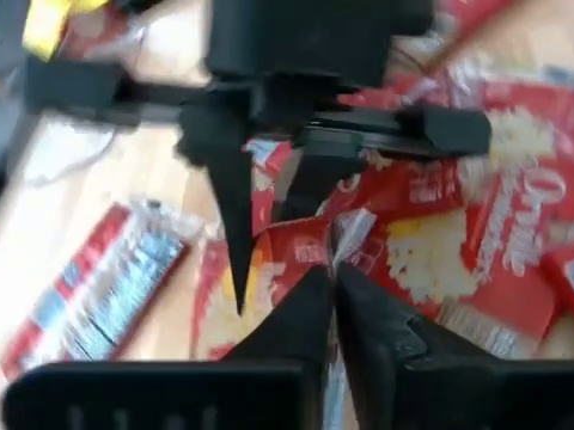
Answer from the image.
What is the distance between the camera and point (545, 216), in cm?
17.2 cm
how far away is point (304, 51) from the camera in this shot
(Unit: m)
0.104 m
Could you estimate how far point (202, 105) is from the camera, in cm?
14.7 cm
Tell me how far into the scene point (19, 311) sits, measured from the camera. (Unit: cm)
34.7 cm
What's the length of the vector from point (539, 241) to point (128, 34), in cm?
52.5 cm
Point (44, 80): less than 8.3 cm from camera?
No
